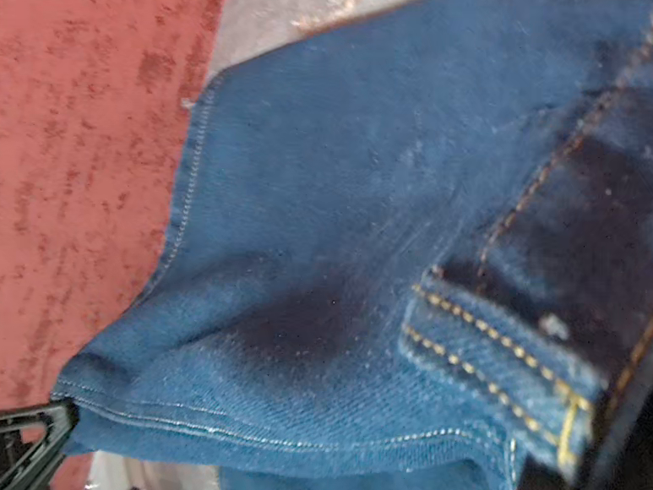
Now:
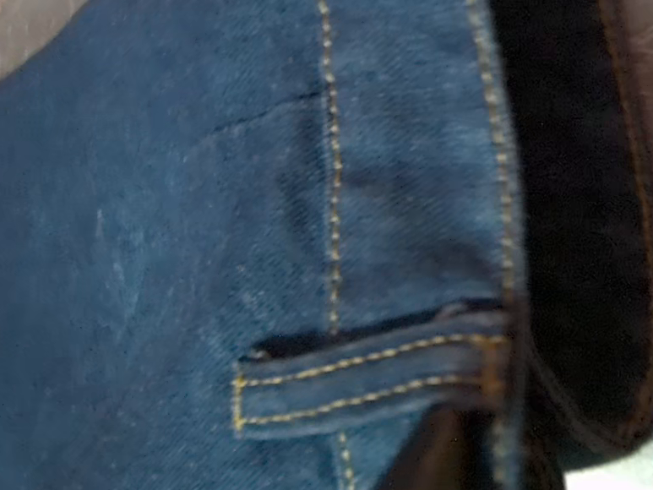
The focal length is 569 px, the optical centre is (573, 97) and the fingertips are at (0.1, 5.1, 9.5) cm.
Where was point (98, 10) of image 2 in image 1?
out of view
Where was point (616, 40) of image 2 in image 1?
out of view
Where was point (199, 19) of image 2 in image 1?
[562, 22]
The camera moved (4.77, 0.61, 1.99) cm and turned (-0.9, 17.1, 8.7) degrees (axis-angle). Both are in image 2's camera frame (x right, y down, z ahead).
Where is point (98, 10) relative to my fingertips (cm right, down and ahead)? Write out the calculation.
Match in image 1: out of view, so can't triangulate
Estimated depth ≈ 19.2 cm
Right of the camera ≈ -16.1 cm
Down from the camera ≈ -2.7 cm
Offset = (right, down, depth) − fingertips = (-16.1, -2.7, 19.2) − (0.1, 5.1, 9.5) = (-16.2, -7.8, 9.7) cm
If I closed now, would that point be between the fingertips? no
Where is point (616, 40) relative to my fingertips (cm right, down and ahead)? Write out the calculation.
Match in image 1: out of view, so can't triangulate
Estimated depth ≈ 13.6 cm
Right of the camera = (x − centre x) × depth / focal length = (616 − 573) × 13.6 / 569 = 1.0 cm
Down from the camera = (y − centre y) × depth / focal length = (40 − 97) × 13.6 / 569 = -1.4 cm
Offset = (right, down, depth) − fingertips = (1.0, -1.4, 13.6) − (0.1, 5.1, 9.5) = (0.9, -6.5, 4.1) cm
If I closed now, would that point be between the fingertips? no
